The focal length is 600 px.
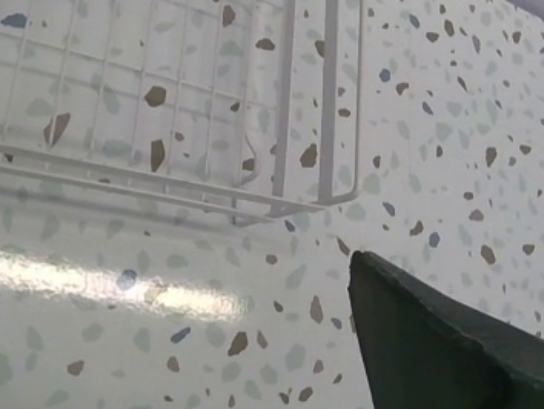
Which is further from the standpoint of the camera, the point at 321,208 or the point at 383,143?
the point at 383,143

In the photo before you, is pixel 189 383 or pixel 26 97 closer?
pixel 26 97

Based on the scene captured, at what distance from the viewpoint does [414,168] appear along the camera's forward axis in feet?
1.860

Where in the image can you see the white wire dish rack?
[346, 20]

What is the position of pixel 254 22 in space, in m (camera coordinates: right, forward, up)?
(-0.015, 0.495, 0.153)

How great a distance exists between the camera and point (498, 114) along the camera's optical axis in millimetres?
652

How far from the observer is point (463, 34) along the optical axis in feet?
2.115

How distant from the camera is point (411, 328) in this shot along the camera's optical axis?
0.109 metres

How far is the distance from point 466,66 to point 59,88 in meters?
0.429

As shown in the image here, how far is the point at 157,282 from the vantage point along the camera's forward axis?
41.0 centimetres

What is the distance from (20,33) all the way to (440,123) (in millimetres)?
397

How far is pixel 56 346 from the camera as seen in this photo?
366 mm

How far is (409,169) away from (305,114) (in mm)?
121

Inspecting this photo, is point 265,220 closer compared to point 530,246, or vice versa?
point 265,220

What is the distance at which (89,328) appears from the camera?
0.380 meters

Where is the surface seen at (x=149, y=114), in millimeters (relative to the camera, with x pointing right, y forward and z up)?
(-89, 428, 66)

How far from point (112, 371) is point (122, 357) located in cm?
1.0

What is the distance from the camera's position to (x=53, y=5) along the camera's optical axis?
400 mm
